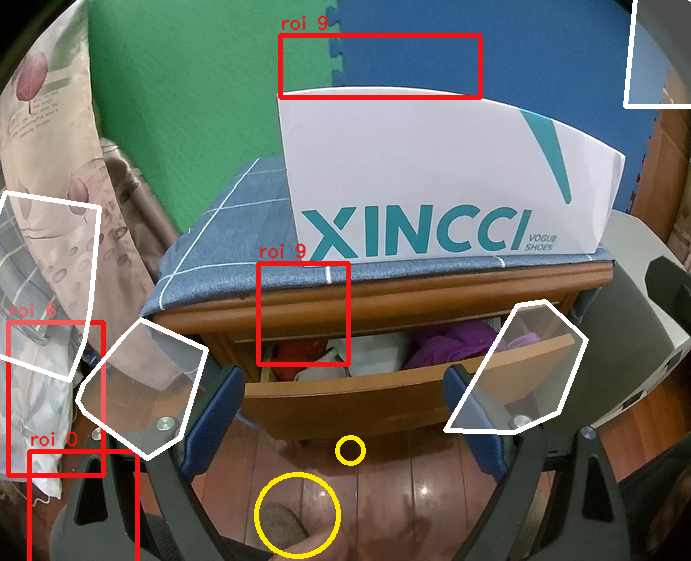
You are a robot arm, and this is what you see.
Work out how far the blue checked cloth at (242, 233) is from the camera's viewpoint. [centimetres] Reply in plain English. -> Around 23.6cm.
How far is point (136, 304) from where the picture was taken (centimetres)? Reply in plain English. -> The depth is 52.3cm.
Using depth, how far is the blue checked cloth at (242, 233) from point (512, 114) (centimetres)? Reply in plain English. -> Approximately 25.1cm.
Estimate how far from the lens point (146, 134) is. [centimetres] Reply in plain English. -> It's roughly 51.3cm from the lens.
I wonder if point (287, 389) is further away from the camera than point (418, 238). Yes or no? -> Yes
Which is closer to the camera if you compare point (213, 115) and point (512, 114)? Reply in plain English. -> Point (512, 114), I think.
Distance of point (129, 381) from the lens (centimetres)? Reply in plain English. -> Point (129, 381) sits about 62.2cm away.
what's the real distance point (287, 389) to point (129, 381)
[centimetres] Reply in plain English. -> My estimate is 77.7cm.
